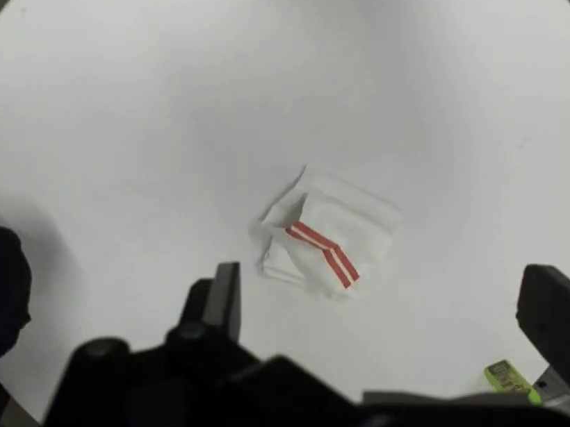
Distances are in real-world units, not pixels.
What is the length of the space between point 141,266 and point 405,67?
419 mm

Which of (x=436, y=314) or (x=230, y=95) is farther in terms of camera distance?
(x=436, y=314)

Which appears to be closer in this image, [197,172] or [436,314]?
[197,172]

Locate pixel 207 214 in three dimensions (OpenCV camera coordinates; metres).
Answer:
(-0.100, 0.001, 0.655)

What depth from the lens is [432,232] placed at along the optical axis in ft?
2.282

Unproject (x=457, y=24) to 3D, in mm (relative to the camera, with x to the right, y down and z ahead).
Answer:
(204, -224, 610)

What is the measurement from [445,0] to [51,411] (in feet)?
2.055

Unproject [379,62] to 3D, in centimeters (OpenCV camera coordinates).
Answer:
(11.3, -18.1, 61.6)

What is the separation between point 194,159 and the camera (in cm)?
63.0

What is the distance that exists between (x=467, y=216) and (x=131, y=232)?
44.7 centimetres

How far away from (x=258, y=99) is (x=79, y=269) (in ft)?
1.047

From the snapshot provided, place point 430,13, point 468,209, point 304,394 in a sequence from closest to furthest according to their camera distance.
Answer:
point 304,394
point 430,13
point 468,209

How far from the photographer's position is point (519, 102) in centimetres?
64.7

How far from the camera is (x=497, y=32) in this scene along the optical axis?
24.31 inches

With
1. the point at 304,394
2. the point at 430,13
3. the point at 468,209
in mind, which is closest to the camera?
the point at 304,394

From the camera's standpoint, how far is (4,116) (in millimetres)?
602

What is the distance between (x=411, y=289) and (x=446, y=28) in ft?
1.135

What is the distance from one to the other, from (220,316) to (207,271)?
56.5 centimetres

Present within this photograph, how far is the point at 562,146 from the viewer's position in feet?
2.205

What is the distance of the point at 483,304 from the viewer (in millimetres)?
744

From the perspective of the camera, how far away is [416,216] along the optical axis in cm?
68.6

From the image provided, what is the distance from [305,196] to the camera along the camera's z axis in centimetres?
66.2

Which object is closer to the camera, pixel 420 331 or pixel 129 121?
pixel 129 121
